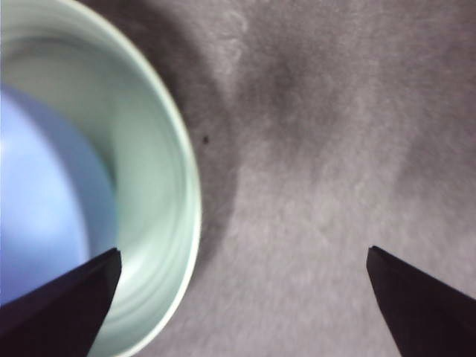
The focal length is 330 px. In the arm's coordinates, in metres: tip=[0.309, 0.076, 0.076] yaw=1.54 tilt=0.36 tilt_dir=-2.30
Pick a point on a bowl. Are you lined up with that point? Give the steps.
Bowl: pixel (37, 193)
Where the gripper would land: (271, 222)
Offset right in the image ≈ -0.128 m
Offset up in the image ≈ 0.009 m
Image right, in the arm's axes = (cos(yaw), sin(yaw)) = (cos(1.54), sin(1.54)) = (0.031, 1.000)
Image up, in the arm's axes = (-sin(yaw), cos(yaw)) = (-1.000, 0.031)
Move = offset right × image right + offset up × image up = -0.128 × (0.031, 1.000) + 0.009 × (-1.000, 0.031) = (-0.013, -0.128) m
New position = tip + move = (0.309, 0.076) + (-0.013, -0.128) = (0.296, -0.052) m
Length of the move = √((-0.013)² + (-0.128)²) = 0.129 m
Lined up (within 0.02 m)? 0.129 ≥ 0.02, so no
